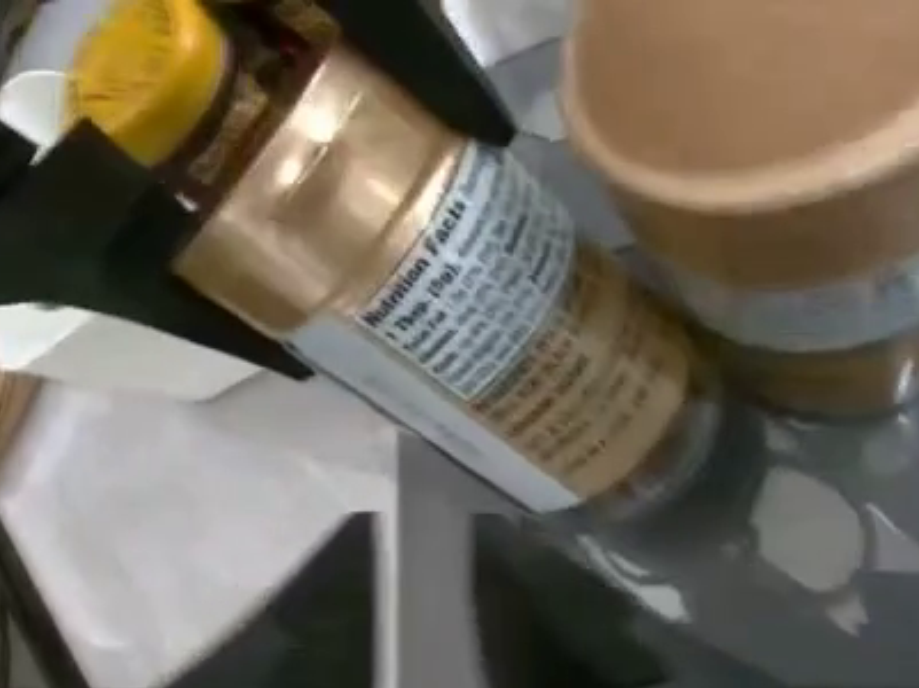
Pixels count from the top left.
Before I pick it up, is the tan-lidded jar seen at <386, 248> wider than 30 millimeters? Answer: yes
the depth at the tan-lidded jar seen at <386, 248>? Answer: It's 0.12 meters away.
